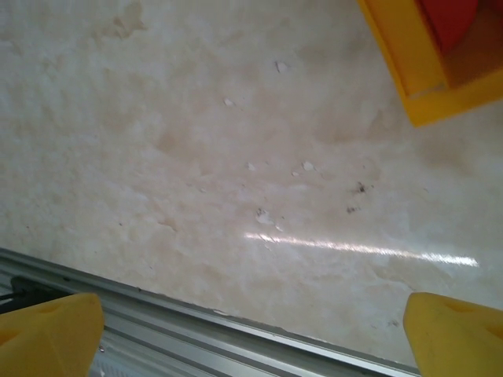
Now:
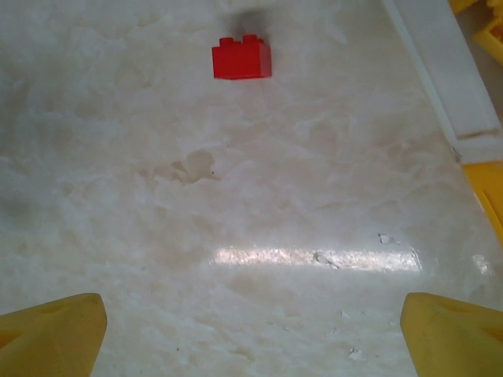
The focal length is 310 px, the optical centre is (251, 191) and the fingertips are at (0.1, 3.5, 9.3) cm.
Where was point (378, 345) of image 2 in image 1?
[283, 203]
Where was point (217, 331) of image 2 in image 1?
[148, 200]
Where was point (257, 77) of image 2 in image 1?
out of view
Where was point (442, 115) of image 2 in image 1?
out of view
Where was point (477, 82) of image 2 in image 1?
out of view
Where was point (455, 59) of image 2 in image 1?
out of view
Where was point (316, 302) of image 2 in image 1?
[226, 155]
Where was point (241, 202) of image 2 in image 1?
[163, 50]
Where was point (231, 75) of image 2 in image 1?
out of view
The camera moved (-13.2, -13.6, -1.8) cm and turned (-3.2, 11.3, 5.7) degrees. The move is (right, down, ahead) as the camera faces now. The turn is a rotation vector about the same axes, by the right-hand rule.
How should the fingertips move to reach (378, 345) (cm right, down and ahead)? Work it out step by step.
In image 1: (283, 203)
Lens distortion: small
With the camera's turn undone = (283, 203) rotated by (3.2, -11.3, -5.7) degrees = (222, 185)
Parallax in y = 185 - 345 = -160 px
Pixels from centre = 185 - 191 = -6 px
Depth = (focal length * move down - pixels from centre * move ahead) / parallax = (310 * (-13.6) - (-6) * (-1.8)) / (-160) = (-4216 - 10.8) / (-160) = -4226.8 / (-160) = 26.4 cm
Right of the camera = (x - centre x) * depth / focal length = (378 - 251) * 26.4 / 310 = 10.8 cm
Down from the camera = (y - centre y) * depth / focal length = (345 - 191) * 26.4 / 310 = 13.1 cm
Offset = (right, down, depth) - fingertips = (10.8, 13.1, 26.4) - (0.1, 3.5, 9.3) = (10.7, 9.6, 17.1) cm
If I closed now, would that point be between the fingertips? no
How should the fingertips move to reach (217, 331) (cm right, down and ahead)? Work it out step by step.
In image 1: (148, 200)
Lens distortion: small
With the camera's turn undone = (148, 200) rotated by (3.2, -11.3, -5.7) degrees = (75, 197)
Parallax in x = 75 - 217 = -142 px
Pixels from centre = 75 - 251 = -176 px
Depth = (focal length * move right - pixels from centre * move ahead) / parallax = (310 * (-13.2) - (-176) * (-1.8)) / (-142) = (-4092 - 316.8) / (-142) = -4408.8 / (-142) = 31.0 cm
Right of the camera = (x - centre x) * depth / focal length = (217 - 251) * 31.0 / 310 = -3.4 cm
Down from the camera = (y - centre y) * depth / focal length = (331 - 191) * 31.0 / 310 = 14.0 cm
Offset = (right, down, depth) - fingertips = (-3.4, 14.0, 31.0) - (0.1, 3.5, 9.3) = (-3.5, 10.5, 21.7) cm
If I closed now, would that point be between the fingertips? no
